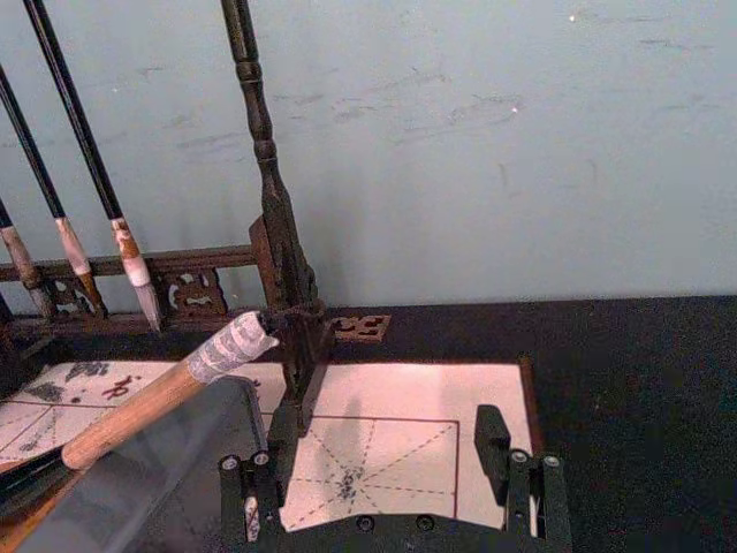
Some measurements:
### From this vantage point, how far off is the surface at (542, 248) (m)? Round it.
0.36 metres

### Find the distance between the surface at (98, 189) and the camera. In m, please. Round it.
0.26 metres

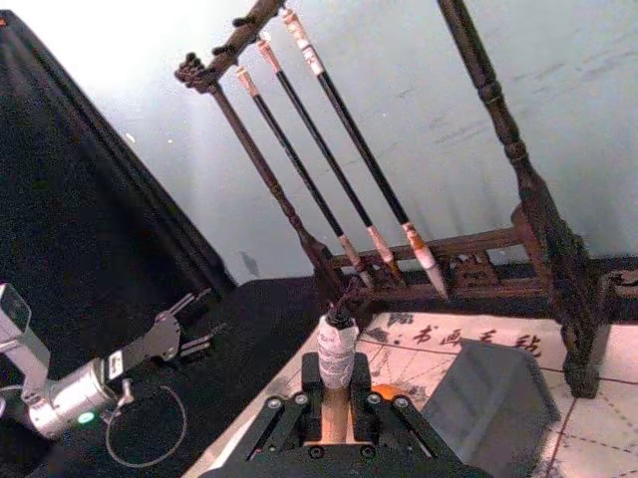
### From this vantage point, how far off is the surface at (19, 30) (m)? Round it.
0.88 metres

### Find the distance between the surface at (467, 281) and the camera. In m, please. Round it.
0.33 metres

